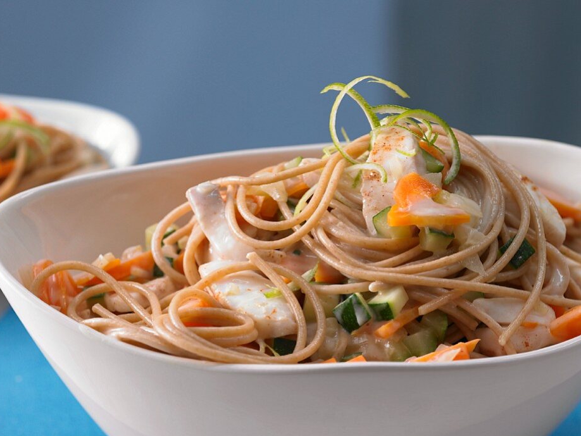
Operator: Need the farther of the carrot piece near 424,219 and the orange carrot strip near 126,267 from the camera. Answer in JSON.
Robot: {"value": "orange carrot strip"}
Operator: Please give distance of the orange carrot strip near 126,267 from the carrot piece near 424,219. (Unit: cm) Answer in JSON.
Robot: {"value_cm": 9.5}
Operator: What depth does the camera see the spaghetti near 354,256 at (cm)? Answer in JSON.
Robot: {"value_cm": 32.5}
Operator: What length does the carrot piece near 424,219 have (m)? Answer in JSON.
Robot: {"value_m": 0.020}
